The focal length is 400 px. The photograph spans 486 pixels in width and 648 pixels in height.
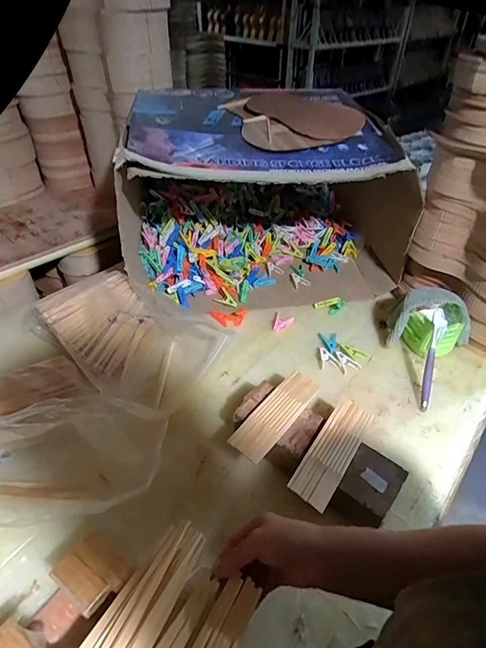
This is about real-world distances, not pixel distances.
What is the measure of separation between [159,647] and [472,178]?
800mm

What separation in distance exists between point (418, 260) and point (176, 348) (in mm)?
528

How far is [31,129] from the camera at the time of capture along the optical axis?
121.1 cm

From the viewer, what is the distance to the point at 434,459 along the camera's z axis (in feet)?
2.024

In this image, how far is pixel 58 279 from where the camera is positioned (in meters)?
1.229

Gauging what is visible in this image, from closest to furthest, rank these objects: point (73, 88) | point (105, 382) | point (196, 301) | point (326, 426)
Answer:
point (326, 426)
point (105, 382)
point (196, 301)
point (73, 88)

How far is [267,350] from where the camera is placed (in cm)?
79.7

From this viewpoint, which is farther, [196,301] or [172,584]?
[196,301]

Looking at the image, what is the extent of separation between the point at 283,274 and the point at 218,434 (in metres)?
0.491

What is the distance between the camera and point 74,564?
1.446ft

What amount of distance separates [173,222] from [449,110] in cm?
62.1

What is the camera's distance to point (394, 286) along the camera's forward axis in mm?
940

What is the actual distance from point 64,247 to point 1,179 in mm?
389

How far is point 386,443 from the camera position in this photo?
636 mm

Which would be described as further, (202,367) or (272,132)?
(272,132)

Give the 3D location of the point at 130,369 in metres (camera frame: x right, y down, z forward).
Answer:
(-0.209, 0.085, 0.736)

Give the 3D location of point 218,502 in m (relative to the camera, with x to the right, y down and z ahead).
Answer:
(-0.035, 0.253, 0.561)

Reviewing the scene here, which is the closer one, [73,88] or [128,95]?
[128,95]

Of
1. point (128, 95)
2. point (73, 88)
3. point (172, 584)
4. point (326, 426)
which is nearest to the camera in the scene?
point (172, 584)

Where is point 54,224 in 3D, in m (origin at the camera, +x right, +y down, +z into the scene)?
(-0.532, -0.281, 1.117)

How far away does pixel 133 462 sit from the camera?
570 mm

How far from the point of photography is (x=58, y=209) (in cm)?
119.8

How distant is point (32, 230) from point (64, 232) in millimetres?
97
